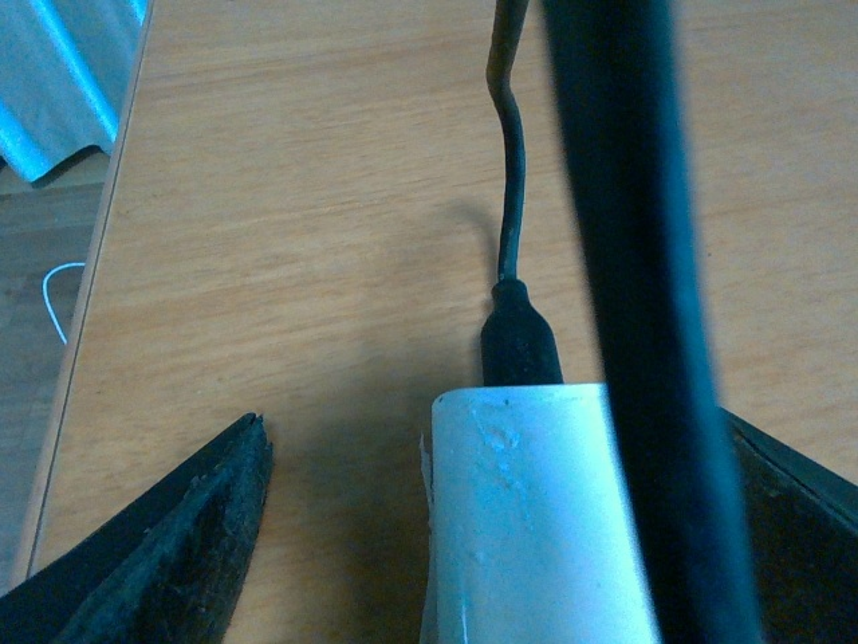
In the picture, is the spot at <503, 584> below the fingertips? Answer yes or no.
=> Yes.
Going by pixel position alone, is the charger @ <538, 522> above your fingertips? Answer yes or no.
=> No.
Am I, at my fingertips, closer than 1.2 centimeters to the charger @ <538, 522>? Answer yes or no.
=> No.
